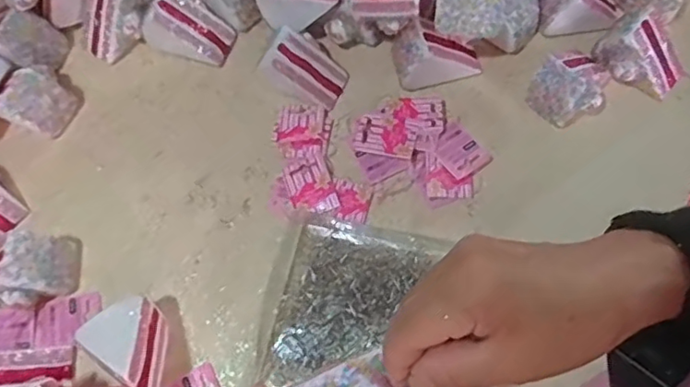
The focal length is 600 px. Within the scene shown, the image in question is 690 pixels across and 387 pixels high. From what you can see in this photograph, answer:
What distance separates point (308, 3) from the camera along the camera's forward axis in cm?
63.2

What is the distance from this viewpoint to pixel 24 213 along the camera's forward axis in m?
0.663

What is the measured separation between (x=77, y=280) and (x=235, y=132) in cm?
21.5

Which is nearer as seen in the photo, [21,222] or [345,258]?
[345,258]

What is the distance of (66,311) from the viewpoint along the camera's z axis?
620 mm

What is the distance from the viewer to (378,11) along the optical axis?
589 millimetres

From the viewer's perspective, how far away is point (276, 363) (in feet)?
1.875

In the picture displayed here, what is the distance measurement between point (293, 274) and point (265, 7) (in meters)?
0.287

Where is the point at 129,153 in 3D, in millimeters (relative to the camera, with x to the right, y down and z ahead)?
(-235, -45, 682)

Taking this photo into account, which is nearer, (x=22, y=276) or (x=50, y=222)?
(x=22, y=276)

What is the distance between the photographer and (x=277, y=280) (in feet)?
1.950

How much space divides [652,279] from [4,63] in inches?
27.16

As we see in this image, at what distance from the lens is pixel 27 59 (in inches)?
27.35

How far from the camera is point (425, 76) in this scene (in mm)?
632

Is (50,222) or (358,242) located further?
(50,222)

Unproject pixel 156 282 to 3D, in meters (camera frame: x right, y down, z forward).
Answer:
(-0.186, 0.088, 0.621)

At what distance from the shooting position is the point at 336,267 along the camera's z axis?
1.947 ft

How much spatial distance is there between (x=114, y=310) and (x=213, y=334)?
91 millimetres

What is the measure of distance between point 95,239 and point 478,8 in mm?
460

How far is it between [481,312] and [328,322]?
1.143 ft

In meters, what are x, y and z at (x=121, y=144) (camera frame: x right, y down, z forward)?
(-0.245, -0.055, 0.687)
